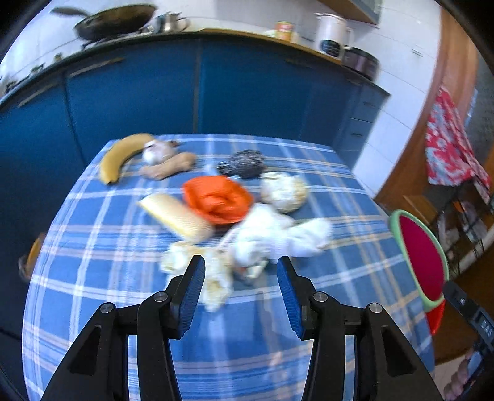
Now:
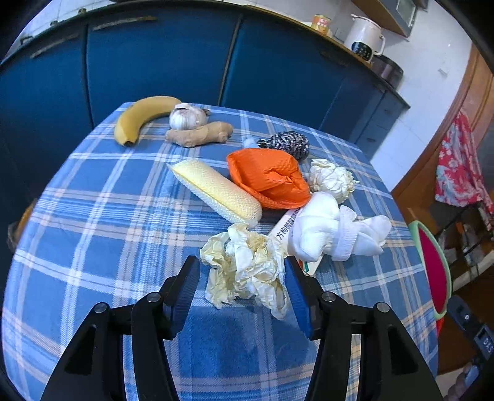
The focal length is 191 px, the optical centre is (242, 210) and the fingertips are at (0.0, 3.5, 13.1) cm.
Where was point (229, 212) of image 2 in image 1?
[178, 233]
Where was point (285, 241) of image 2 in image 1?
[228, 251]
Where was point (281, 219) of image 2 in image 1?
[227, 232]
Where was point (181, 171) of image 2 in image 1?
[146, 204]
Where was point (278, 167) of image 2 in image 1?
[214, 191]
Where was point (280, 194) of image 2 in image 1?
[224, 212]
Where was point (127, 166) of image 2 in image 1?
[112, 202]
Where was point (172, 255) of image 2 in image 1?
[146, 269]
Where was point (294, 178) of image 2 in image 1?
[232, 197]
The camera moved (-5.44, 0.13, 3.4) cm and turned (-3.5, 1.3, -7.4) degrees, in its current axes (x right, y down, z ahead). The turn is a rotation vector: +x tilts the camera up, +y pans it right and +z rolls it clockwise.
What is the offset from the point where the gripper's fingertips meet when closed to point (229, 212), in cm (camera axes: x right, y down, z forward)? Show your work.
Match in image 1: (178, 233)
Lens distortion: small
With the camera's turn undone = (178, 233) rotated by (3.5, -1.3, 7.4) degrees = (172, 213)
Disparity in x = 172 - 229 = -57 px
Pixels from centre = 172 - 242 = -70 px
Depth = (focal length * move right - pixels from centre * move ahead) / disparity = (191 * (-5.44) - (-70) * 3.4) / (-57) = (-1039.04 - (-238)) / (-57) = -801.04 / (-57) = 14.1 cm
Right of the camera = (x - centre x) * depth / focal length = (229 - 242) * 14.1 / 191 = -1.0 cm
Down from the camera = (y - centre y) * depth / focal length = (212 - 210) * 14.1 / 191 = 0.1 cm
Offset = (right, down, depth) - fingertips = (-1.0, 0.1, 14.1) - (0.0, 3.5, 13.1) = (-1.0, -3.4, 1.0) cm
Between the fingers? no
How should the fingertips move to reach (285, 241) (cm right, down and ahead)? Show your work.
Match in image 1: (228, 251)
Lens distortion: small
With the camera's turn undone = (228, 251) rotated by (3.5, -1.3, 7.4) degrees = (219, 237)
Disparity in x = 219 - 285 = -66 px
Pixels from centre = 219 - 242 = -23 px
Depth = (focal length * move right - pixels from centre * move ahead) / disparity = (191 * (-5.44) - (-23) * 3.4) / (-66) = (-1039.04 - (-78.2)) / (-66) = -960.84 / (-66) = 14.6 cm
Right of the camera = (x - centre x) * depth / focal length = (285 - 242) * 14.6 / 191 = 3.3 cm
Down from the camera = (y - centre y) * depth / focal length = (241 - 210) * 14.6 / 191 = 2.4 cm
Offset = (right, down, depth) - fingertips = (3.3, 2.4, 14.6) - (0.0, 3.5, 13.1) = (3.3, -1.1, 1.5) cm
Between the fingers? no
